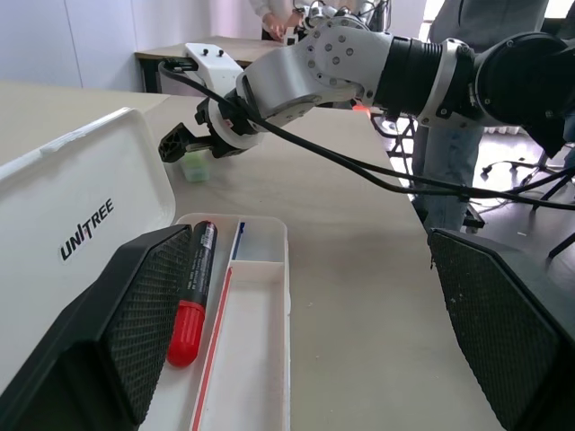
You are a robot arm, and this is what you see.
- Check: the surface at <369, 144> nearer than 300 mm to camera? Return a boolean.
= false
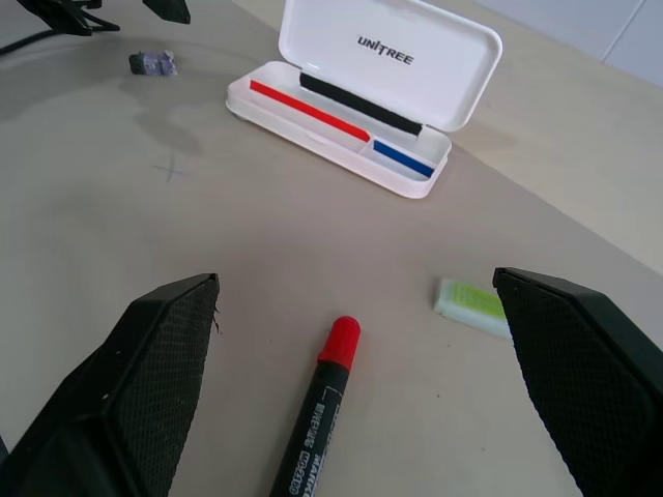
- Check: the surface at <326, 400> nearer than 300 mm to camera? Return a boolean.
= true
